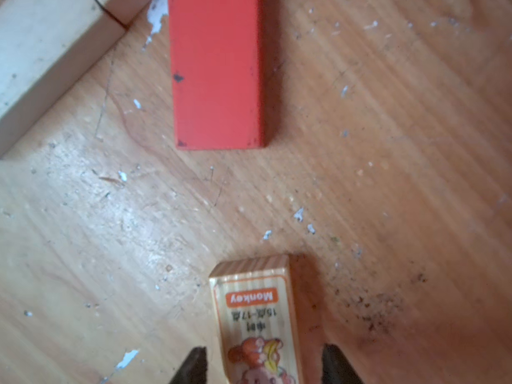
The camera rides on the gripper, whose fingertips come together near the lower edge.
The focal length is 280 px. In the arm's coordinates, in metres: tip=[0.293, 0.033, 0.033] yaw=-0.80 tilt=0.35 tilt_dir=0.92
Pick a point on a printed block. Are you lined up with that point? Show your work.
Printed block: pixel (260, 339)
Going straight down, the gripper lands at: (268, 352)
Gap right in the image ~ -0.003 m
Gap up in the image ~ 0.004 m
Image right, in the arm's axes = (cos(yaw), sin(yaw)) = (cos(-0.80), sin(-0.80)) = (0.697, -0.717)
Image up, in the arm's axes = (-sin(yaw), cos(yaw)) = (0.717, 0.697)
Move = gap right * image right + gap up * image up = -0.003 * (0.697, -0.717) + 0.004 * (0.717, 0.697) = (0.001, 0.005) m
Target = tip + move = (0.293, 0.033) + (0.001, 0.005) = (0.294, 0.038) m
Distance to move = sqrt(0.001**2 + 0.005**2) = 0.005 m
Lined up (within 0.02 m)? 0.005 < 0.02, so yes
